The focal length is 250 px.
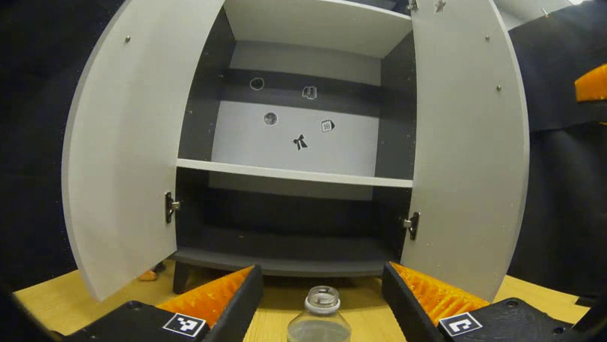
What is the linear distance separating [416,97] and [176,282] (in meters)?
0.652

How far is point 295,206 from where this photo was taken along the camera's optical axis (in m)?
0.644

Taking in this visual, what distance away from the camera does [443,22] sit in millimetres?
310

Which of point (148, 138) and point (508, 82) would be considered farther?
point (148, 138)

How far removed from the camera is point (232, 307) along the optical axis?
93 mm

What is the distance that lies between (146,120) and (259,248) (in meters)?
0.364

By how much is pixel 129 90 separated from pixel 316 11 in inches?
18.37

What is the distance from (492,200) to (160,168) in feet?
1.505

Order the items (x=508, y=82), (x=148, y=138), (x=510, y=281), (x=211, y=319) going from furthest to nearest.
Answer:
(x=510, y=281) > (x=148, y=138) > (x=508, y=82) > (x=211, y=319)

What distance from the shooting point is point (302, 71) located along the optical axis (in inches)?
25.65

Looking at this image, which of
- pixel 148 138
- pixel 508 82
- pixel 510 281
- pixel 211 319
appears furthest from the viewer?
pixel 510 281

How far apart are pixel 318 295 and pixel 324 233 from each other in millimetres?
470

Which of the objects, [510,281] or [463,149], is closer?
[463,149]

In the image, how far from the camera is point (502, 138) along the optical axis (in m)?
0.222

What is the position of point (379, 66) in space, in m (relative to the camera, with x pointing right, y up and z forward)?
(0.232, 0.371, 0.672)

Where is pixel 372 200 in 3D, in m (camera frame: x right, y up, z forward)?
(0.190, -0.093, 0.656)

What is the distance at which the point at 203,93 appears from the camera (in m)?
0.486

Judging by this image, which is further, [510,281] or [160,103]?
[510,281]

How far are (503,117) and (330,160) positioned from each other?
0.501 meters

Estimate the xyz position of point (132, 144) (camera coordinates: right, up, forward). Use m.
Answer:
(-0.206, 0.033, 0.236)

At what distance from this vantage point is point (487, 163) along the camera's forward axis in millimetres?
249

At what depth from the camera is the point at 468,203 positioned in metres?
0.283

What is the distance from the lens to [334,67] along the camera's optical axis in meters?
0.659
